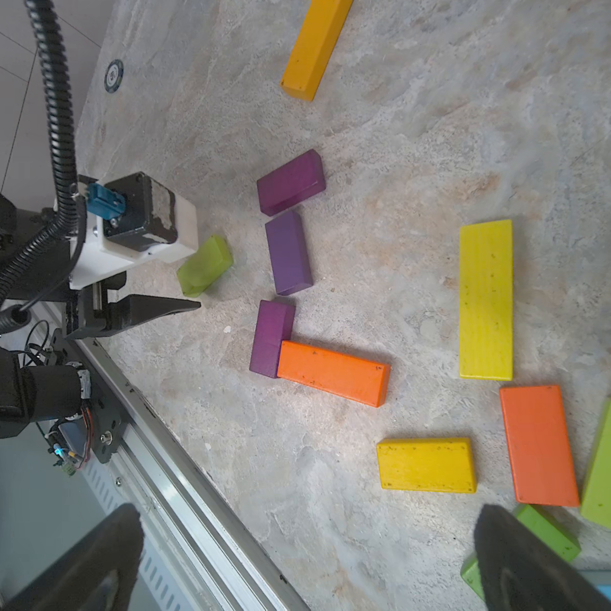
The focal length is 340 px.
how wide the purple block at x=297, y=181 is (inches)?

The real-world width of the purple block at x=297, y=181 is close to 1.3 in.

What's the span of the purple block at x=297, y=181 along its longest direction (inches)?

Along its longest axis, the purple block at x=297, y=181 measures 2.5 in.

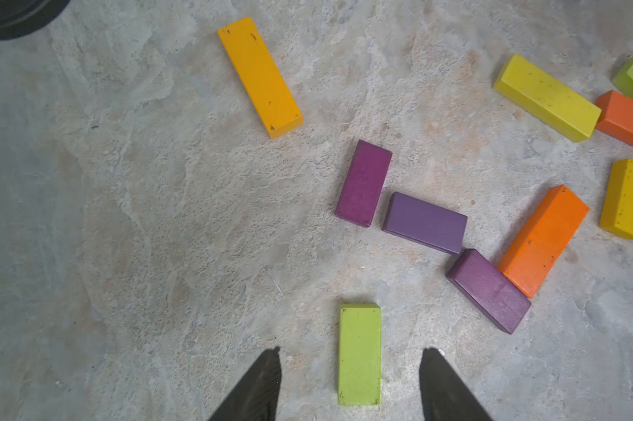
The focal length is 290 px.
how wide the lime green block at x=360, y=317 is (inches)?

The real-world width of the lime green block at x=360, y=317 is close to 1.1 in.

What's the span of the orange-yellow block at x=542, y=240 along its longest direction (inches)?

Along its longest axis, the orange-yellow block at x=542, y=240 measures 3.4 in.

